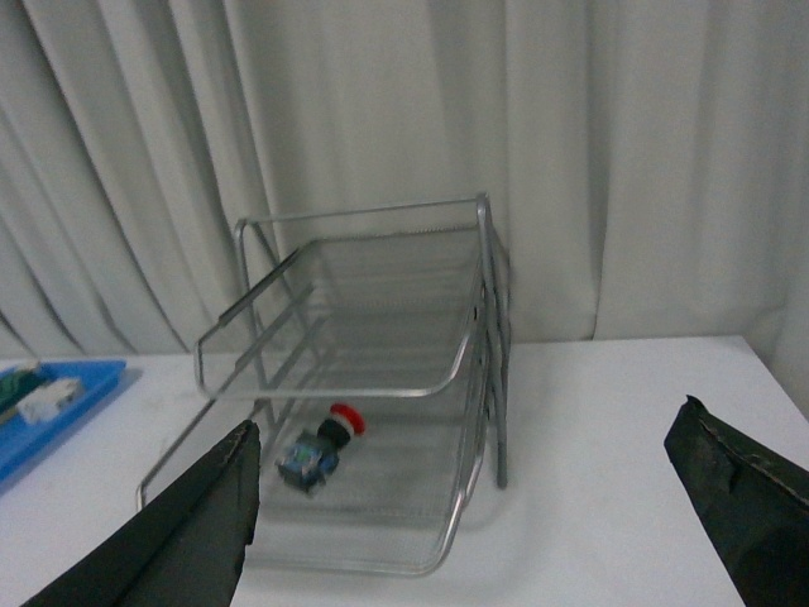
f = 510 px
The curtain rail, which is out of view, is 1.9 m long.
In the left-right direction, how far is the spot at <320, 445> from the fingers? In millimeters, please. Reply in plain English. 79 mm to the left or so.
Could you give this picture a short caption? Two-tier wire rack on a white table
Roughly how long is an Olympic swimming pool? An Olympic swimming pool is 50 metres long.
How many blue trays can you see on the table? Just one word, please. One
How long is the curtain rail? The curtain rail is 1.9 m long.
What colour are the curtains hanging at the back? The curtains are a pale grey-white.
